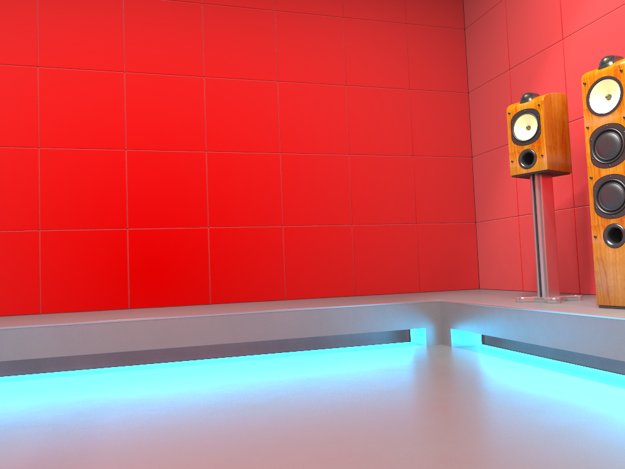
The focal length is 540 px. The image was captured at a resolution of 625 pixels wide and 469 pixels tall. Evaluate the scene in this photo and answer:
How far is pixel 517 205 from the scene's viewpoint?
3629 millimetres

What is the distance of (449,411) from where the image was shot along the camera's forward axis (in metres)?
1.70

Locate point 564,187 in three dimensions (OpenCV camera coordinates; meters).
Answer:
(1.49, -0.28, 3.21)

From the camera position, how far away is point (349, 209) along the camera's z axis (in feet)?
12.5

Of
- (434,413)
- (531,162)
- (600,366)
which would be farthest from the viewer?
(531,162)

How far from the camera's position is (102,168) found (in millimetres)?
3368

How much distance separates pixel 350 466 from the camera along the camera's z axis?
1268 millimetres

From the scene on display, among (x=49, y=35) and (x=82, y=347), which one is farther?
(x=49, y=35)

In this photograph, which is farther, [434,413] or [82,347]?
[82,347]

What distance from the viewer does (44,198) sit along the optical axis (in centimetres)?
326

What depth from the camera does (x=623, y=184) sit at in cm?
216

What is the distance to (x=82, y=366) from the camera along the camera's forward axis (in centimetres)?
271

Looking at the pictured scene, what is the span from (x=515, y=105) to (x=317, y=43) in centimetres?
162

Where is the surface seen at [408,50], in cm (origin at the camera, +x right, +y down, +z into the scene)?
(72, -137, 403)

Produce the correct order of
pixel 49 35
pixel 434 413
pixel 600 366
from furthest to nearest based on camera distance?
pixel 49 35 → pixel 600 366 → pixel 434 413

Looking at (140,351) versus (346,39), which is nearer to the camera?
(140,351)

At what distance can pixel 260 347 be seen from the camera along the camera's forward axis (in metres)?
2.97

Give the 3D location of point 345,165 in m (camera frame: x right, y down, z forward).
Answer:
(0.24, -0.49, 3.83)

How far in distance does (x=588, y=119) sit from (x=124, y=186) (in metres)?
2.60

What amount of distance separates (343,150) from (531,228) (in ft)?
4.46

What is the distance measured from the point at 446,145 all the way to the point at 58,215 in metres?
2.72

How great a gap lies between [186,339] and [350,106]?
2.07 meters

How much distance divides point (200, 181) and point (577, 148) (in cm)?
230
